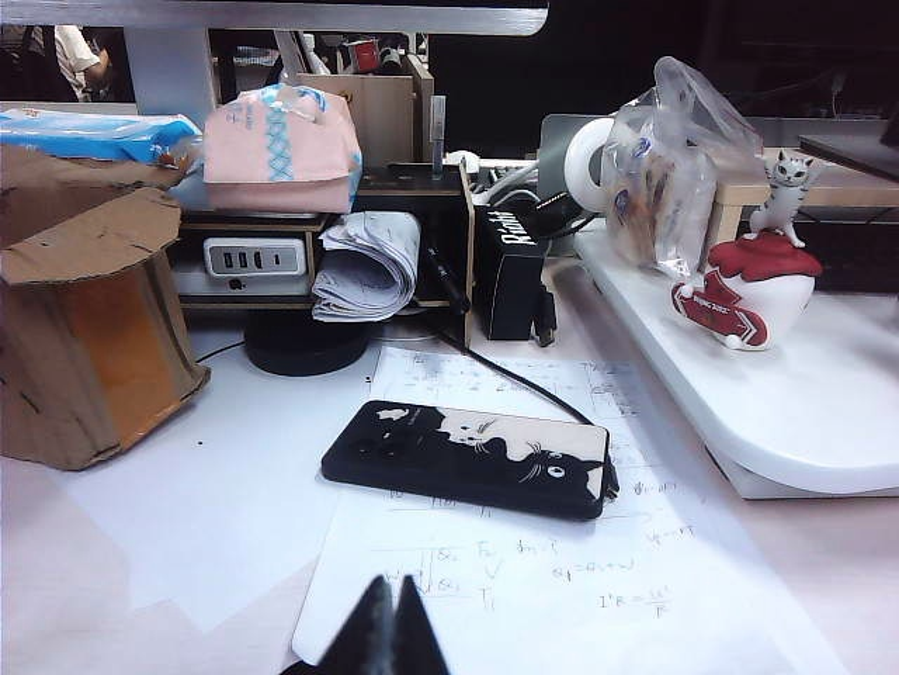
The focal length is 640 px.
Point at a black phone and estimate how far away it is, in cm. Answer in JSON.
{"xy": [471, 456], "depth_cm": 38.6}
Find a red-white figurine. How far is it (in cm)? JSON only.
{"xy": [745, 288], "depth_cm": 38.6}
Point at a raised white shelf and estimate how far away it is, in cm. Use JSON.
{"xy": [787, 408], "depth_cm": 36.7}
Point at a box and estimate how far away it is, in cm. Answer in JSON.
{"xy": [84, 324], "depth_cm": 36.0}
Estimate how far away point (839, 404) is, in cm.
37.2
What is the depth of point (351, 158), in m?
0.499
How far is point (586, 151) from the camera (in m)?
0.601
